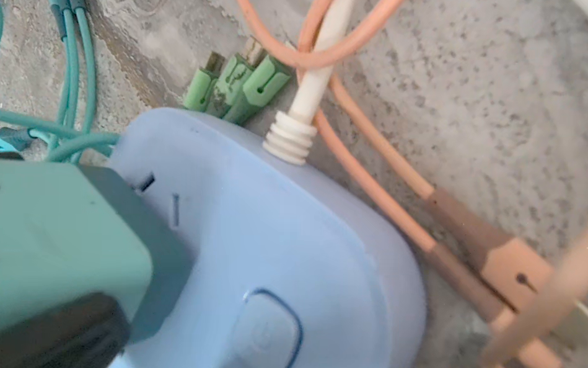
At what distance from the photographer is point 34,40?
0.232 metres

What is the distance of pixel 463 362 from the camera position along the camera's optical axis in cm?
9.6

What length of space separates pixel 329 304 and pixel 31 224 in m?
0.057

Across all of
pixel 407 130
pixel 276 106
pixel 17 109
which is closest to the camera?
pixel 407 130

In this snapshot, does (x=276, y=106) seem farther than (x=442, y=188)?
Yes

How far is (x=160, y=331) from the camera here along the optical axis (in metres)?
0.104

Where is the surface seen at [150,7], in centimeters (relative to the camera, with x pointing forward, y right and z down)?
(17.3, -6.0, -6.9)

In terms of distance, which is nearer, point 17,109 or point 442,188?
point 442,188

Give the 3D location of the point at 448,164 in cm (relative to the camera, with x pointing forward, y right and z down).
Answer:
(10.1, 3.7, -0.5)

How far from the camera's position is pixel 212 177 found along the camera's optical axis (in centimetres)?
10.0

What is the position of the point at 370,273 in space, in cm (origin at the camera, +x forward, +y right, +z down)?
(7.9, 1.4, 1.6)

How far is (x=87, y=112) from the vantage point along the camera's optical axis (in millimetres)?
190

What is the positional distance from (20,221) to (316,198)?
5.5cm

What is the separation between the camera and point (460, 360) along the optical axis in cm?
9.7

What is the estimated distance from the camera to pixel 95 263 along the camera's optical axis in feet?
0.253

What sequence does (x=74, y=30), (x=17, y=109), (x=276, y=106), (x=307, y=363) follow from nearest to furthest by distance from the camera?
(x=307, y=363) → (x=276, y=106) → (x=74, y=30) → (x=17, y=109)

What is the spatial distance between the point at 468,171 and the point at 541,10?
1.43 inches

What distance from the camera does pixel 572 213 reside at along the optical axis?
86 millimetres

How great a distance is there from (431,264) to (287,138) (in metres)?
0.044

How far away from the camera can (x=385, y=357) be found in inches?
3.00

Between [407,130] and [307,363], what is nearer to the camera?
[307,363]

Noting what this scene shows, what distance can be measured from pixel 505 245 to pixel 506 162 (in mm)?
18

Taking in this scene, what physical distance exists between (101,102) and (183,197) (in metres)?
0.112
